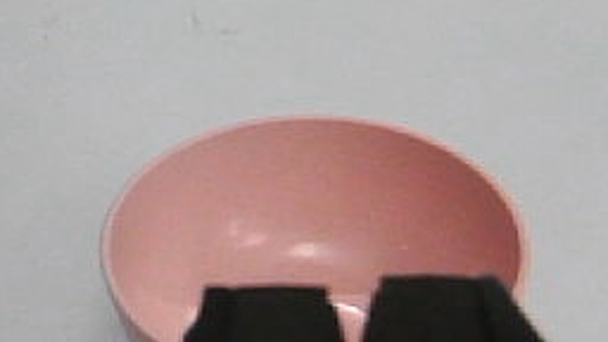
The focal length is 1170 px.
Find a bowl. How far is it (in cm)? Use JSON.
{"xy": [312, 224], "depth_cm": 42.4}
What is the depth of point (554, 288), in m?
0.435
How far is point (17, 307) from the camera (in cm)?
41.6
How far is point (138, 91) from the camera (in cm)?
54.3
